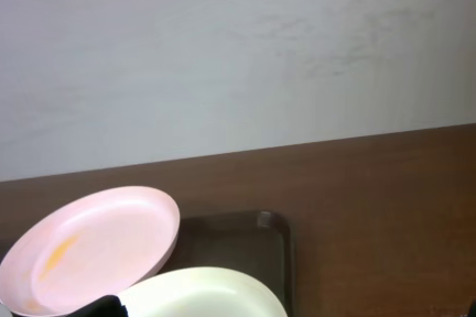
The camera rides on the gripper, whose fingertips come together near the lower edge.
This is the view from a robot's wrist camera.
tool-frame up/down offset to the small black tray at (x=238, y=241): down by 15.4 cm
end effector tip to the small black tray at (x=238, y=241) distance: 31.5 cm
